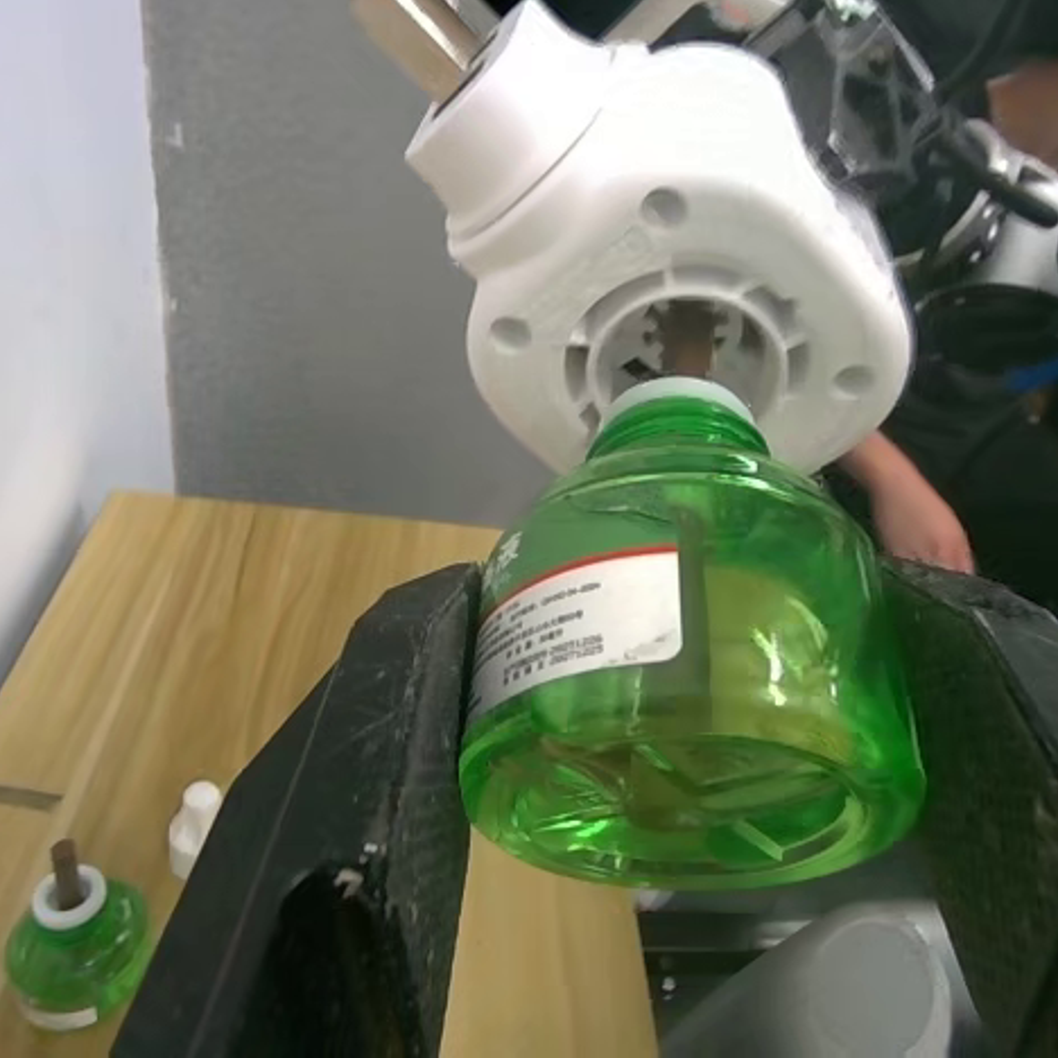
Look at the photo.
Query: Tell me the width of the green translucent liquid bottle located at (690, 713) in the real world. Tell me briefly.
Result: The green translucent liquid bottle located at (690, 713) measures 38 mm across.
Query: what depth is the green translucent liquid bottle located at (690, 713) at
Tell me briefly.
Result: The green translucent liquid bottle located at (690, 713) sits 71 mm from the camera.
